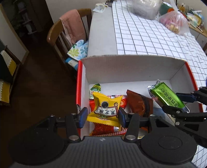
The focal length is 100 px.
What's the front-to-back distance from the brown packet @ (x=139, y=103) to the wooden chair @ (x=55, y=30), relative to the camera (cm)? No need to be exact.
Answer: That's about 24 cm.
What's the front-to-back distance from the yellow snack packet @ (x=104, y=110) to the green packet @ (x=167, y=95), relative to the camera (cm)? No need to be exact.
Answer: That's about 3 cm.
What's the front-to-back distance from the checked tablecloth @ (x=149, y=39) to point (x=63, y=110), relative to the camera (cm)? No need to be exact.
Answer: That's about 58 cm.
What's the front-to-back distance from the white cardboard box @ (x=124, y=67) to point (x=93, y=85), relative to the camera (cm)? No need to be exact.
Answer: That's about 6 cm.
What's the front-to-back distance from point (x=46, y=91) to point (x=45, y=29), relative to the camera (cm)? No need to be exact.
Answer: That's about 72 cm.
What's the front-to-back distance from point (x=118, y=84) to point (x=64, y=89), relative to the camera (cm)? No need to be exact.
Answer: That's about 78 cm.
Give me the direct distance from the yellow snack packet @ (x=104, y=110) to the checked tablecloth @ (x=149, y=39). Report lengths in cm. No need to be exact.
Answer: My estimate is 40 cm.
